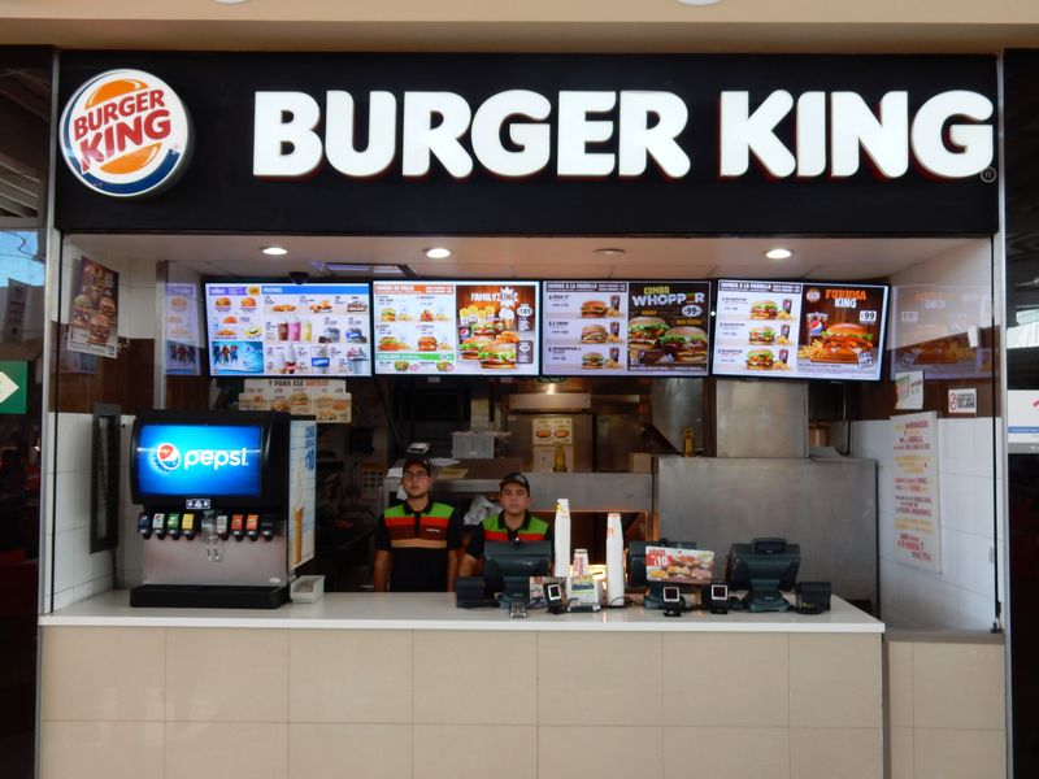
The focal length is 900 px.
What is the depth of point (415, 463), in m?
5.349
